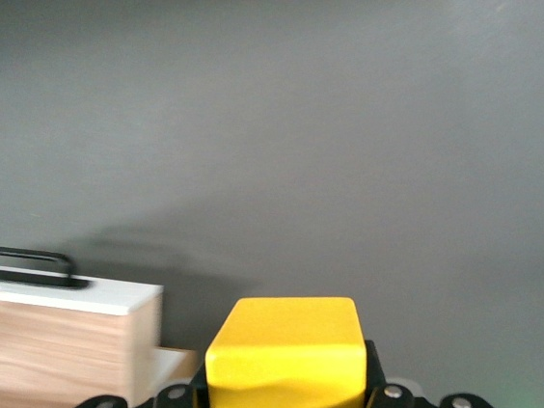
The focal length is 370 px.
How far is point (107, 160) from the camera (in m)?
0.527
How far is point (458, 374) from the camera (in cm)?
57.4
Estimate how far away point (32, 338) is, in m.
0.417
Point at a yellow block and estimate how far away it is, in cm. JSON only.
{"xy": [285, 357], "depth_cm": 11.1}
